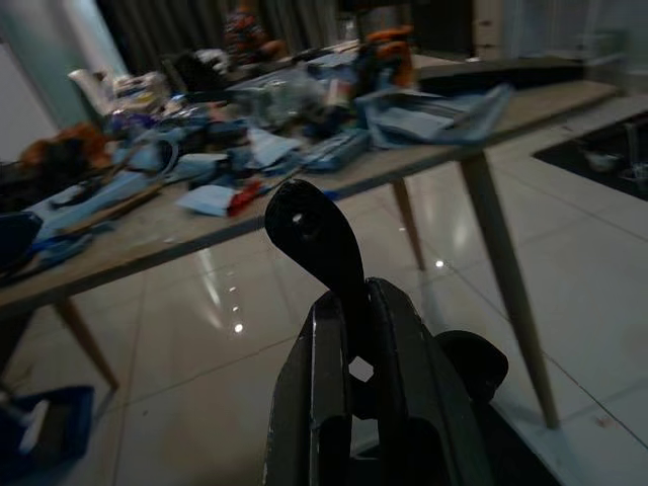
Q: Relative to the camera, is the point at (286,210) nearer than the point at (77,168)?
A: Yes.
Q: Under 16 in from the camera, the point at (422,141)?
A: No.
Q: please estimate depth for the point at (126,169)
Give it in inches. Reply in plain English.
A: I'd say 26.3 in.
Q: Find the depth of the point at (335,70). Give it in inches. Reply in plain English.
A: About 30.3 in from the camera.
